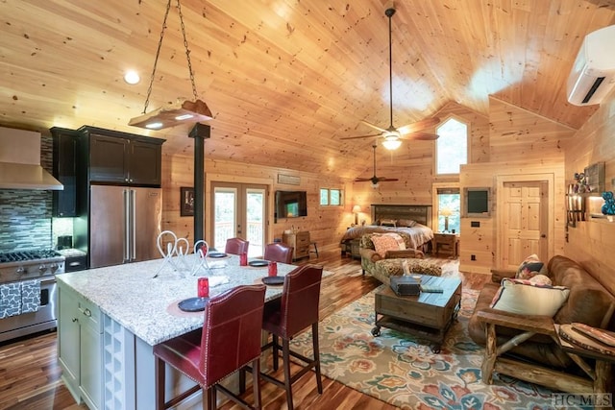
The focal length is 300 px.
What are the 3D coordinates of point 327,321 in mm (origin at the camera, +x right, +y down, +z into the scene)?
(262, 1544, 3953)

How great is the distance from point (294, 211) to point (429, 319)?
516cm

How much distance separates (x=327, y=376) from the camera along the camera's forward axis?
2721mm

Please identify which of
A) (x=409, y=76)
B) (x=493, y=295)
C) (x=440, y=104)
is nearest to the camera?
(x=493, y=295)

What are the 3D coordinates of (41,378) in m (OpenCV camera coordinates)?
(-2.39, 1.57, 2.68)

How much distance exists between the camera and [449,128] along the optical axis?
8.51m

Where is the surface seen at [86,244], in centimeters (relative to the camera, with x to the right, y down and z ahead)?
(-290, 52, 389)

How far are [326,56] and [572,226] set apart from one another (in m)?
4.28

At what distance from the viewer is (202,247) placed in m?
3.19

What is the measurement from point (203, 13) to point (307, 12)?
118cm

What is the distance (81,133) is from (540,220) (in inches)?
316

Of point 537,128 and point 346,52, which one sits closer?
point 346,52

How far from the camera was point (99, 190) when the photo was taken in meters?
3.90

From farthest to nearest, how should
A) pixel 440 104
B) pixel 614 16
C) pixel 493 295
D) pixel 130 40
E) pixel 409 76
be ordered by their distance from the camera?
pixel 440 104, pixel 409 76, pixel 493 295, pixel 130 40, pixel 614 16

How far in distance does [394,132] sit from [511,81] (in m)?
2.09

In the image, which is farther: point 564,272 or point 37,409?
point 564,272

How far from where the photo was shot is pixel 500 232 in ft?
20.7

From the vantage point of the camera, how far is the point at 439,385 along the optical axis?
8.52ft

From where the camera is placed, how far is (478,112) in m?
7.85

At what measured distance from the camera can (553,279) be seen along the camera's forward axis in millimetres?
3602

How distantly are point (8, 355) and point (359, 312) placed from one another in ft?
13.2

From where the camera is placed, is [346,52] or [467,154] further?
[467,154]

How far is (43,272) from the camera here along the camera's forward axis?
3.49m
